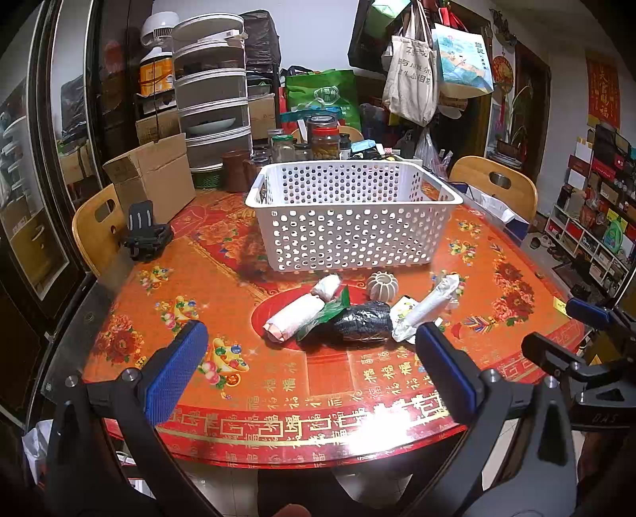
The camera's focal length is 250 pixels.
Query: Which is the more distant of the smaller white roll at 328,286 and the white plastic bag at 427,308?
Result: the smaller white roll
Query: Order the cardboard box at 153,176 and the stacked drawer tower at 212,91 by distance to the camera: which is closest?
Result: the cardboard box
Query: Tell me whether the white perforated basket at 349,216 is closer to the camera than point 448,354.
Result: nope
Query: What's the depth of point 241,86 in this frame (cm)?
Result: approx. 61.0 cm
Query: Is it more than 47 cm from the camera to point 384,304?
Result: nope
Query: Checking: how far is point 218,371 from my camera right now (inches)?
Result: approx. 9.4 in
